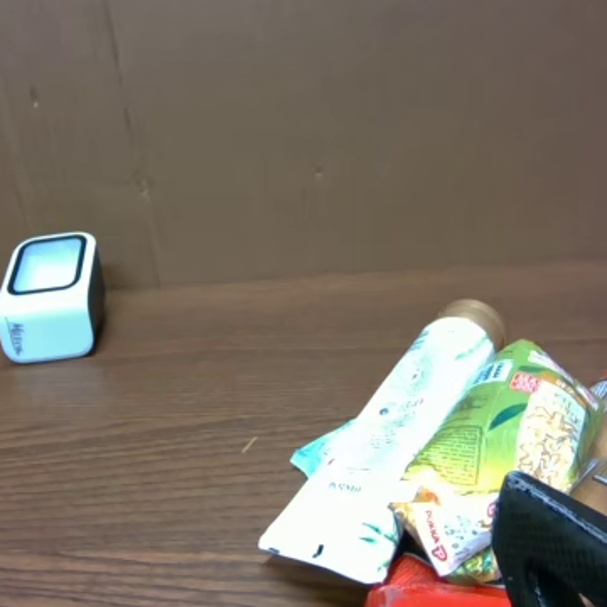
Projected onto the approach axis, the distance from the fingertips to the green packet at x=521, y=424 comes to 135 mm.
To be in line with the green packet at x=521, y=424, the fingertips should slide 136 mm to the right.
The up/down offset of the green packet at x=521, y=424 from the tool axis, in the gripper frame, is 85 mm down.
